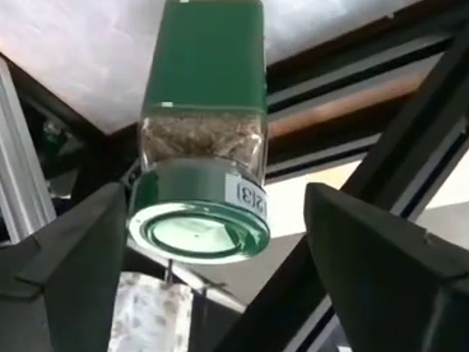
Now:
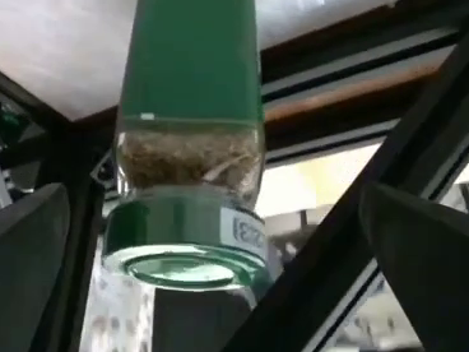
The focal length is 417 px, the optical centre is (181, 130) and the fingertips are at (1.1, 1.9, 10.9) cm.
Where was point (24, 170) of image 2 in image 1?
[63, 180]
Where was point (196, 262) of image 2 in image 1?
[206, 224]
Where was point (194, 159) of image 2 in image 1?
[205, 139]
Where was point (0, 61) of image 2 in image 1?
[47, 79]
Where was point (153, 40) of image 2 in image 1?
[174, 45]
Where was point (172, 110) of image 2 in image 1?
[188, 99]
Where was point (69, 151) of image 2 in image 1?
[103, 160]
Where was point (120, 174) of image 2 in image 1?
[143, 157]
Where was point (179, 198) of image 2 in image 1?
[190, 166]
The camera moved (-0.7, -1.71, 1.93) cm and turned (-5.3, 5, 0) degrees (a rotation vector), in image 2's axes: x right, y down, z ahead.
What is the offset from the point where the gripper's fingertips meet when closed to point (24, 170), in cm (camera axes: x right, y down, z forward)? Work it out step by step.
In image 1: (63, 180)
Lens distortion: small
Without the rotation = (63, 180) rotated by (5.3, -5, 0) degrees = (24, 142)
Shift in y = 142 − 170 = -28 px
Pixels from centre = 142 − 130 = 12 px
Depth = (focal length × move down − pixels from centre × move ahead) / shift = (417 × (-1.71) − 12 × 1.93) / (-28) = (-713.07 − 23.16) / (-28) = -736.23 / (-28) = 26.3 cm
Right of the camera = (x − centre x) × depth / focal length = (24 − 181) × 26.3 / 417 = -9.9 cm
Down from the camera = (y − centre y) × depth / focal length = (170 − 130) × 26.3 / 417 = 2.5 cm
Offset = (right, down, depth) − fingertips = (-9.9, 2.5, 26.3) − (1.1, 1.9, 10.9) = (-11.0, 0.6, 15.4) cm
If I closed now, would that point be between the fingertips? no
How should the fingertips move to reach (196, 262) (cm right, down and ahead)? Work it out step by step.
In image 1: (206, 224)
Lens distortion: small
Without the rotation = (206, 224) rotated by (5.3, -5, 0) degrees = (169, 184)
Shift in y = 184 − 262 = -78 px
Pixels from centre = 184 − 130 = 54 px
Depth = (focal length × move down − pixels from centre × move ahead) / shift = (417 × (-1.71) − 54 × 1.93) / (-78) = (-713.07 − 104.22) / (-78) = -817.29 / (-78) = 10.5 cm
Right of the camera = (x − centre x) × depth / focal length = (196 − 181) × 10.5 / 417 = 0.4 cm
Down from the camera = (y − centre y) × depth / focal length = (262 − 130) × 10.5 / 417 = 3.3 cm
Offset = (right, down, depth) − fingertips = (0.4, 3.3, 10.5) − (1.1, 1.9, 10.9) = (-0.7, 1.4, -0.4) cm
If I closed now, would that point be between the fingertips? maybe
